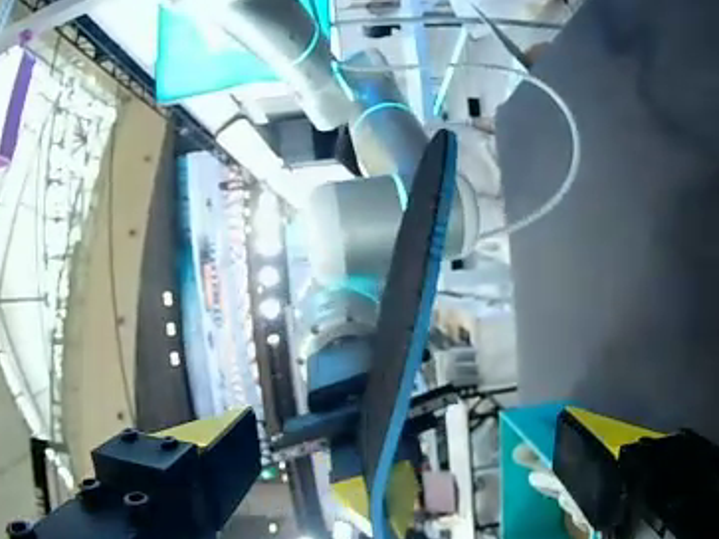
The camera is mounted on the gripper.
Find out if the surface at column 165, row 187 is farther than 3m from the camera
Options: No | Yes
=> Yes
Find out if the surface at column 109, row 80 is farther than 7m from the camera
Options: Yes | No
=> No
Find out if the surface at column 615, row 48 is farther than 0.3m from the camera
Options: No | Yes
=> Yes
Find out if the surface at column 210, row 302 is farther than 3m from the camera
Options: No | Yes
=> Yes
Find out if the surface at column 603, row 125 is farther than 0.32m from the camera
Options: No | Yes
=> Yes
